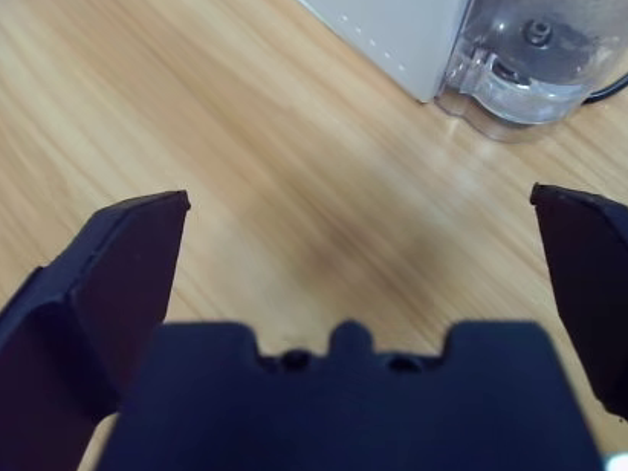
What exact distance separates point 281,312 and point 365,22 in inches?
6.69

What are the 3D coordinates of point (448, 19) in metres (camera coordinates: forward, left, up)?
(0.198, -0.061, 0.098)

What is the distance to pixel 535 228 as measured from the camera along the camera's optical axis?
25.0 cm

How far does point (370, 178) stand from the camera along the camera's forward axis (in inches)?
10.42

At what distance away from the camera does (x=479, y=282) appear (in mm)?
246

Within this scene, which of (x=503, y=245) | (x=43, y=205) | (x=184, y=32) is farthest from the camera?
(x=184, y=32)

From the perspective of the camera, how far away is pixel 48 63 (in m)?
0.30

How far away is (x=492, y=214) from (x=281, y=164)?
12.7 centimetres

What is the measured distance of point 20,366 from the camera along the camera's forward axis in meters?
0.07

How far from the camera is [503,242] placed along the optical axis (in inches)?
9.85

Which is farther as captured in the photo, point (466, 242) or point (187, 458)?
point (466, 242)

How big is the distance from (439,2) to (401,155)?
92 mm

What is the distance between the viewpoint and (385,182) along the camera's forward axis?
0.26 m

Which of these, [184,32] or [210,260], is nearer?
[210,260]

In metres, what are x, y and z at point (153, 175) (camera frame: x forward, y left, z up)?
(0.275, 0.094, 0.036)

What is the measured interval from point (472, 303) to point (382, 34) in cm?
15.7

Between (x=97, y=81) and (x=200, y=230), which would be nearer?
(x=200, y=230)

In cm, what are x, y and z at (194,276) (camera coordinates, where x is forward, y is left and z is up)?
(25.9, 6.6, -2.2)

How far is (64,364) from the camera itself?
0.08 meters

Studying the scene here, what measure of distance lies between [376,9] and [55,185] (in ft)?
0.69

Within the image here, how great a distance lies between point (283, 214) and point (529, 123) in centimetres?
14.7

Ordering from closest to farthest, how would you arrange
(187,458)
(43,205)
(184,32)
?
(187,458) → (43,205) → (184,32)

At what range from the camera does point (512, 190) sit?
0.26m
